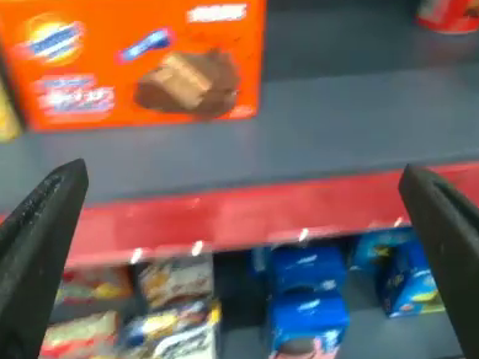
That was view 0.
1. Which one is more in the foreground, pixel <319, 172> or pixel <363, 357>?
pixel <319, 172>
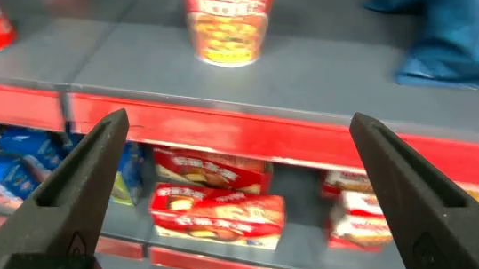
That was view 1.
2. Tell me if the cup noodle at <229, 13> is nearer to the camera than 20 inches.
Yes
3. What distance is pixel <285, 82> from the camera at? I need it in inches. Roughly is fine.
12
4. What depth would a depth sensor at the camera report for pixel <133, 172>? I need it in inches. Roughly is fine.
24
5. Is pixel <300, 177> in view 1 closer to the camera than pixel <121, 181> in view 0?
No
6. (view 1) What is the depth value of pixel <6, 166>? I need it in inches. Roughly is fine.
22
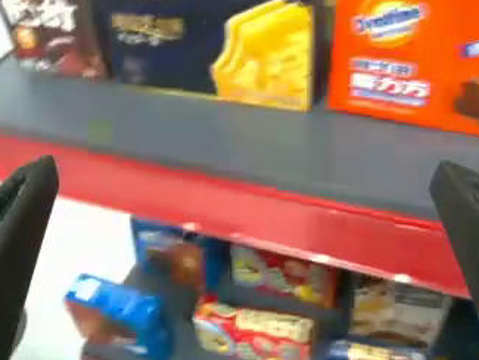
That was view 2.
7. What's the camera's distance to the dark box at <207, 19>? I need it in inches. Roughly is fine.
13
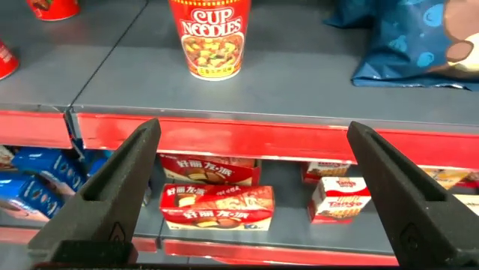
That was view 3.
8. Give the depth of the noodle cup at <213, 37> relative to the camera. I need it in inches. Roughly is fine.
10
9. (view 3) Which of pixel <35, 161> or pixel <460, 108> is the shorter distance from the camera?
pixel <460, 108>
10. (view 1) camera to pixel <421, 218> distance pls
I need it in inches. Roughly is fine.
3
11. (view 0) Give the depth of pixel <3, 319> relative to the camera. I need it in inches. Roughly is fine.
3
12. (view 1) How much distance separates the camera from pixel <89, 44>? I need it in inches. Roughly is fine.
13
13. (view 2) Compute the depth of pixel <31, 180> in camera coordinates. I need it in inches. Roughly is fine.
4
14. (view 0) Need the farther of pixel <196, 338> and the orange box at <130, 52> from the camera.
pixel <196, 338>
